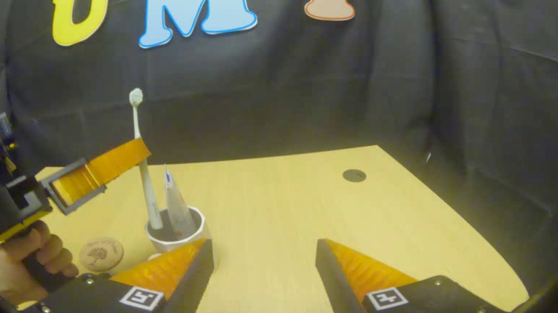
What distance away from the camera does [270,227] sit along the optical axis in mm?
373

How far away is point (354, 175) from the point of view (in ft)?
1.690

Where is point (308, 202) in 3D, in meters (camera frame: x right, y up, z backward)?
(0.056, -0.101, -0.433)

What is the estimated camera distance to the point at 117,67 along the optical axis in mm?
520

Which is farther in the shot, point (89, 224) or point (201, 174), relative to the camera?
point (201, 174)

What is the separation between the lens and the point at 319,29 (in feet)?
1.763

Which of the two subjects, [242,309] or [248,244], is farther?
[248,244]

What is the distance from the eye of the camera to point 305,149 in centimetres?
70.3

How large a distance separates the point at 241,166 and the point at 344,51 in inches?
18.06

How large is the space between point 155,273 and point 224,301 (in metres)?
0.200

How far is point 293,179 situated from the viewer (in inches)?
20.40

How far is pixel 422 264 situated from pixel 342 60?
59.1cm

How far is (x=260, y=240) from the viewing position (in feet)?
1.131

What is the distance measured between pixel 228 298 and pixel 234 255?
82mm

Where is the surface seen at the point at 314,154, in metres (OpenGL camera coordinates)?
(0.098, 0.006, -0.634)

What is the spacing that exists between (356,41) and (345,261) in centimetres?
65.4

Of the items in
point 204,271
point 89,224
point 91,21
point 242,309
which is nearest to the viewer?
point 204,271

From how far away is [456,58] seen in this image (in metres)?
0.469

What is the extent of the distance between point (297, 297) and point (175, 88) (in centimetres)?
61.3

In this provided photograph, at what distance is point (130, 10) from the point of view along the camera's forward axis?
44.6 centimetres

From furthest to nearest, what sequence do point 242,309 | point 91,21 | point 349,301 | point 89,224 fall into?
point 91,21
point 89,224
point 242,309
point 349,301

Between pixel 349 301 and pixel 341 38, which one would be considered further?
pixel 341 38

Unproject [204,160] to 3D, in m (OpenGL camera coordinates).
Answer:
(-0.223, -0.015, -0.678)
